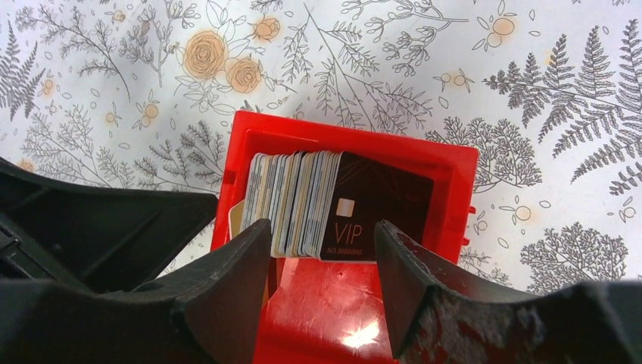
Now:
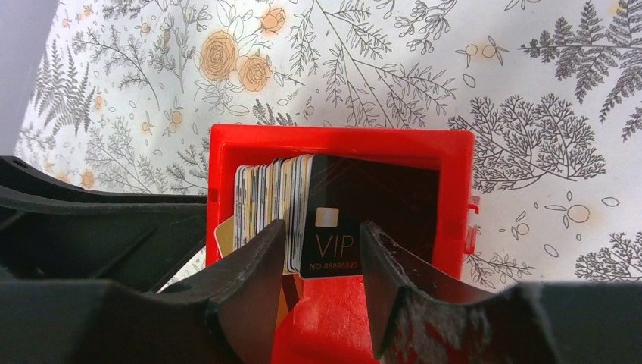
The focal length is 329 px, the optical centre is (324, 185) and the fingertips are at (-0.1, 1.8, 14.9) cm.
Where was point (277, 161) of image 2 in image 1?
[298, 153]
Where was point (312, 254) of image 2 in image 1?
[330, 239]
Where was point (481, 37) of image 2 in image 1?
[454, 68]
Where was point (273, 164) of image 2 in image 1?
[294, 155]
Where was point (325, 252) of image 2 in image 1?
[340, 239]
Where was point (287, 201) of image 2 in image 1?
[304, 191]
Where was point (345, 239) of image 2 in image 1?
[355, 229]
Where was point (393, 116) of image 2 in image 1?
[378, 126]
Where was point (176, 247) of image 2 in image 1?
[179, 231]
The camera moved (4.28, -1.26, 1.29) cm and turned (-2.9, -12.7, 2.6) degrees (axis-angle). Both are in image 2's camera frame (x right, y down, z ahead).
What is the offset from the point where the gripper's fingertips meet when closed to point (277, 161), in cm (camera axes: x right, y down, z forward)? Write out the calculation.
Same point in image 1: (298, 153)
Lens distortion: small
Corrected for the turn = (298, 153) rotated by (2.9, 12.7, -2.6) degrees = (370, 135)
Shift in x = 370 - 277 = 93 px
Pixels from centre = 370 - 324 = 46 px
Depth = (focal length * move right - pixels from centre * move ahead) / shift = (329 * 4.28 - 46 * 1.29) / 93 = (1408.12 - 59.34) / 93 = 1348.78 / 93 = 14.5 cm
Right of the camera = (x - centre x) * depth / focal length = (277 - 324) * 14.5 / 329 = -2.1 cm
Down from the camera = (y - centre y) * depth / focal length = (161 - 185) * 14.5 / 329 = -1.1 cm
From the fingertips = (right, down, depth) - fingertips = (-2.1, -1.1, 14.5) - (-0.1, 1.8, 14.9) = (-2.0, -2.9, -0.4) cm
If I closed now, would that point be between the fingertips? no
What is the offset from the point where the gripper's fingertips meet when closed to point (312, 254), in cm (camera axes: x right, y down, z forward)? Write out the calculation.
Same point in image 1: (330, 239)
Lens distortion: small
Corrected for the turn = (330, 239) rotated by (2.9, 12.7, -2.6) degrees = (406, 221)
Shift in x = 406 - 312 = 94 px
Pixels from centre = 406 - 324 = 82 px
Depth = (focal length * move right - pixels from centre * move ahead) / shift = (329 * 4.28 - 82 * 1.29) / 94 = (1408.12 - 105.78) / 94 = 1302.34 / 94 = 13.9 cm
Right of the camera = (x - centre x) * depth / focal length = (312 - 324) * 13.9 / 329 = -0.5 cm
Down from the camera = (y - centre y) * depth / focal length = (254 - 185) * 13.9 / 329 = 2.9 cm
From the fingertips = (right, down, depth) - fingertips = (-0.5, 2.9, 13.9) - (-0.1, 1.8, 14.9) = (-0.4, 1.1, -1.0) cm
If I closed now, would that point be between the fingertips? yes
